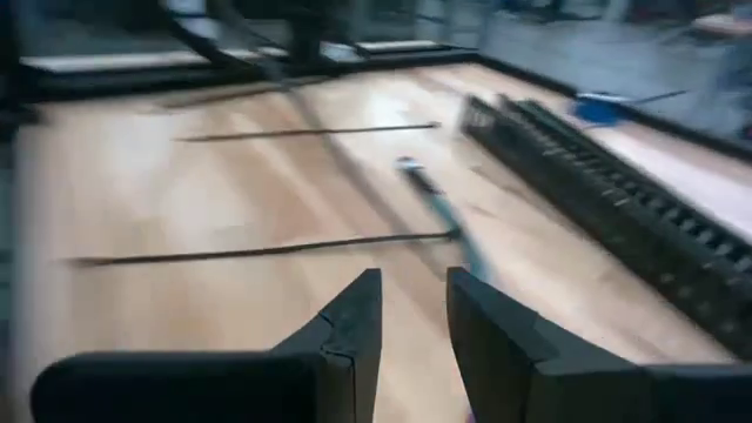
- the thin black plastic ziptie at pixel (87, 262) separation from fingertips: 240 millimeters
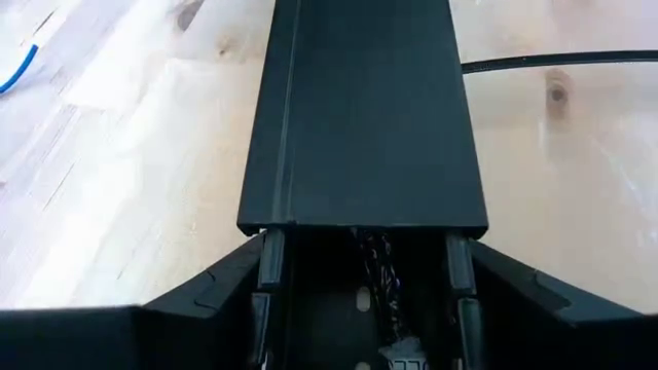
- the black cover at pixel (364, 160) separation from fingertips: 33 millimeters
